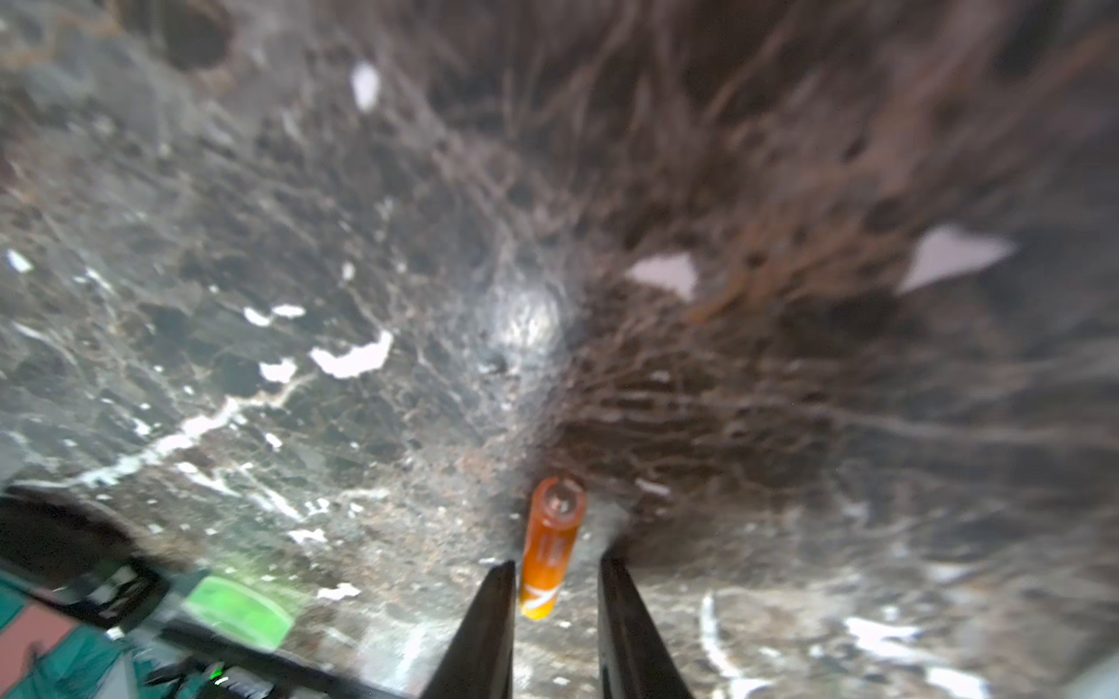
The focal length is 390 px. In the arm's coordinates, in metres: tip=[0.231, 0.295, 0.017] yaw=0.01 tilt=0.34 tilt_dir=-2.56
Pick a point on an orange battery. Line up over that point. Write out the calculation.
Orange battery: pixel (557, 513)
Where the gripper would land: (550, 586)
Gap right in the picture ≈ 0.001 m
Gap up in the picture ≈ 0.026 m
Picture right, in the arm's axes = (cos(yaw), sin(yaw)) = (cos(0.01), sin(0.01)) = (1.000, 0.010)
Picture up, in the arm's axes = (-sin(yaw), cos(yaw)) = (-0.010, 1.000)
Move = gap right × picture right + gap up × picture up = 0.001 × (1.000, 0.010) + 0.026 × (-0.010, 1.000) = (0.001, 0.026) m
Target = tip + move = (0.231, 0.295) + (0.001, 0.026) = (0.232, 0.321) m
Distance to move = √(0.001² + 0.026²) = 0.026 m
Lined up before the move (within 0.02 m)? 0.026 ≥ 0.02, so no
